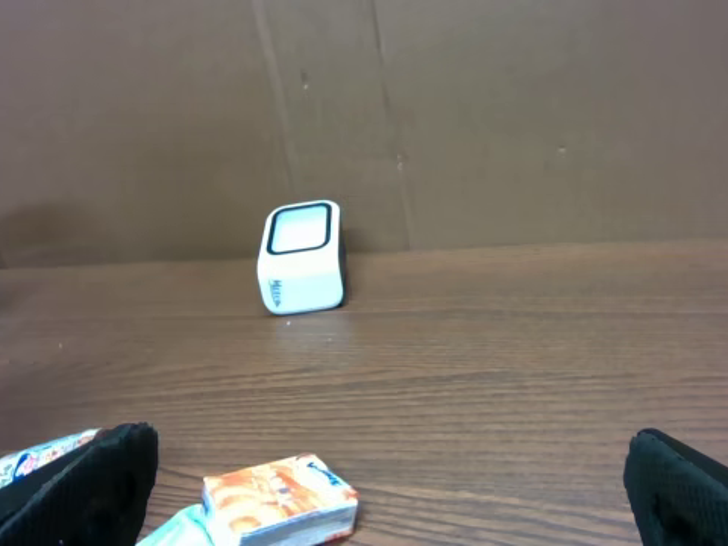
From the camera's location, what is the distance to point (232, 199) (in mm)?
702

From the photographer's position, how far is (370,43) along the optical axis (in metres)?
0.551

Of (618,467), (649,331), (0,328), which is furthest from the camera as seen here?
(0,328)

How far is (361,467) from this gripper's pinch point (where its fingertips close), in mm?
254

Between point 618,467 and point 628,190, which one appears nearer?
point 618,467

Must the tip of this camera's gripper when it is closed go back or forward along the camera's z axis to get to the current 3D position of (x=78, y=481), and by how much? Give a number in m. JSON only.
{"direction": "back", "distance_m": 0.019}

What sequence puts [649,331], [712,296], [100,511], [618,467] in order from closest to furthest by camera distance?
[100,511], [618,467], [649,331], [712,296]

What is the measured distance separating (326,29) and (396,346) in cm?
36.7

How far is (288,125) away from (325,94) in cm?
6.4

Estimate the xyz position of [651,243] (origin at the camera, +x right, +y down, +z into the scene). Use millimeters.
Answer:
(330, -34, 542)

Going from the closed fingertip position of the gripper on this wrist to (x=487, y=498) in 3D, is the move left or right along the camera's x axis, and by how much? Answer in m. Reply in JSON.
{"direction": "right", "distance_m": 0.069}

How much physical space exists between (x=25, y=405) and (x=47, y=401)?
20mm

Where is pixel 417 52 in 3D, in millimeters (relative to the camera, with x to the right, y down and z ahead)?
(60, -244, 539)

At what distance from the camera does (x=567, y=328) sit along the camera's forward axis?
1.403ft

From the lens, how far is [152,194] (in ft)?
2.435

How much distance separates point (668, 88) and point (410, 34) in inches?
10.83

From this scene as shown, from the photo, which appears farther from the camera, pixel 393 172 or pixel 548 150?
pixel 393 172

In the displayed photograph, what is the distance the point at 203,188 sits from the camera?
709 millimetres

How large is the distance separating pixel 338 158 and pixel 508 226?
9.01 inches

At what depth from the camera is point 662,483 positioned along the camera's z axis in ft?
0.261

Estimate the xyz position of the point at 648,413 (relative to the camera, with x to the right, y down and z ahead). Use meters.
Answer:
(0.194, 0.096, 0.323)

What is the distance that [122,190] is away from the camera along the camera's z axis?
75.5 cm

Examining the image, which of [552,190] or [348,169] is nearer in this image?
[552,190]

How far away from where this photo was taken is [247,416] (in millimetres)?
402

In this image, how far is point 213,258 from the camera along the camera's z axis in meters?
0.760

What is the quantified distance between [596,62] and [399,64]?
0.210 m

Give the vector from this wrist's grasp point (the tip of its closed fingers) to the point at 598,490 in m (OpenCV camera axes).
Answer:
(0.132, 0.093, 0.184)
